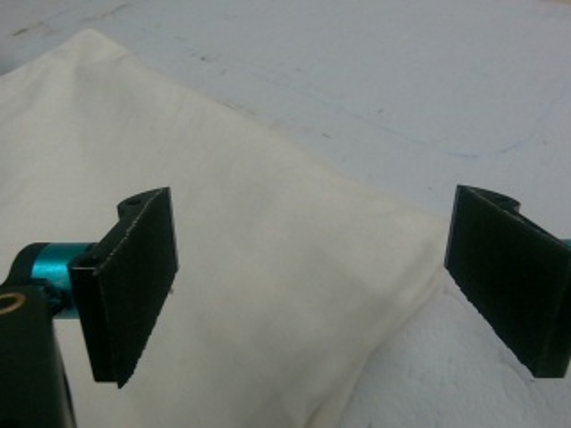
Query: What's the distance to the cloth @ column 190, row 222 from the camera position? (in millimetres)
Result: Roughly 185 millimetres.
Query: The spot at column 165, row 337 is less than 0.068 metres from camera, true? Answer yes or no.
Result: No
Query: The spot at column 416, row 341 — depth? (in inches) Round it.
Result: 6 inches from the camera.
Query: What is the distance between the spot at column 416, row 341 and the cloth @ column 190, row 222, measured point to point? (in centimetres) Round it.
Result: I'd say 11 centimetres.
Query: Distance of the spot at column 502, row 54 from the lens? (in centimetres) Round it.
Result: 26 centimetres.
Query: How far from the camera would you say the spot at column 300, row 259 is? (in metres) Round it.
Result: 0.17 metres from the camera.
